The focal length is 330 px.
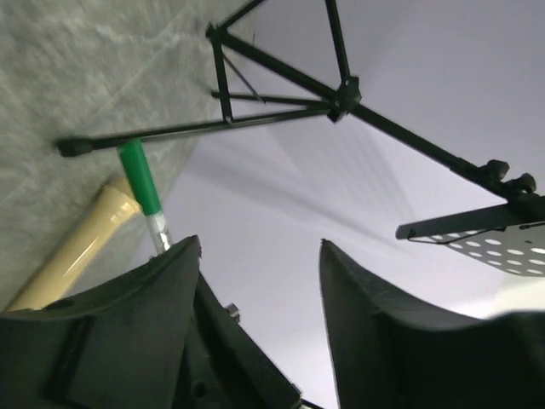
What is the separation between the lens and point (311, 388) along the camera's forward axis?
763mm

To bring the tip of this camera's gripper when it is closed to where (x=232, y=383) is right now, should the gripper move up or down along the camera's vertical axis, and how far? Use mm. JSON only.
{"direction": "down", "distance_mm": 90}

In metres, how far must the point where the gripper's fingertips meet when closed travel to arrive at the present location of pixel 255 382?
0.100

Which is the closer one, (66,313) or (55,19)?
(66,313)

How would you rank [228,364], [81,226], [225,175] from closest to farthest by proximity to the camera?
[228,364]
[81,226]
[225,175]

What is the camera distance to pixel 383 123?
43.6cm

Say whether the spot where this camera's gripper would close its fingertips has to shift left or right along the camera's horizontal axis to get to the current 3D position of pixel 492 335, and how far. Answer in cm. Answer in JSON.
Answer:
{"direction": "right", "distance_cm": 3.2}

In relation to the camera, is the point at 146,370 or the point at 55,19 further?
the point at 55,19

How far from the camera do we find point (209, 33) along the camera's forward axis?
0.417 metres

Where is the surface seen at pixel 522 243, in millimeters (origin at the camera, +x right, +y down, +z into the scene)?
(373, 55, 490)

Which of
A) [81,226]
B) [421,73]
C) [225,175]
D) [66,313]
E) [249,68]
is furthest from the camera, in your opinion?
[249,68]

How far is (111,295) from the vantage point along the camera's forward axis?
0.272 ft

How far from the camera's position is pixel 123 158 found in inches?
6.57

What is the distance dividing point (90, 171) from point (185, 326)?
1.001ft

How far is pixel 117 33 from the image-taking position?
0.294 meters

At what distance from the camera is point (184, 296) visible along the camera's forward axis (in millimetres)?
121

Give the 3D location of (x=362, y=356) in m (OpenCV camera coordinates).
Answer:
(0.022, 0.036, 0.079)

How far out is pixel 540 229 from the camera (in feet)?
1.422

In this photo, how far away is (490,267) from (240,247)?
0.674 meters

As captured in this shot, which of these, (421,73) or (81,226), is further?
(421,73)

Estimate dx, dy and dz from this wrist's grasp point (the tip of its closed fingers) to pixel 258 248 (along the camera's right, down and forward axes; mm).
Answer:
(-25, 81, 639)

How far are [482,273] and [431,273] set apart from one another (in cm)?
15.6

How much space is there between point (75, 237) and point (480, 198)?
959 millimetres

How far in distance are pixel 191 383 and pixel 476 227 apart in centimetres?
41.1

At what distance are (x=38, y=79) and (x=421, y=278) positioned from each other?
34.24 inches

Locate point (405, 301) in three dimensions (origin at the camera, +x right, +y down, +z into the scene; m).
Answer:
(0.034, 0.024, 0.083)

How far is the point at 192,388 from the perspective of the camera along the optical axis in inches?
7.32
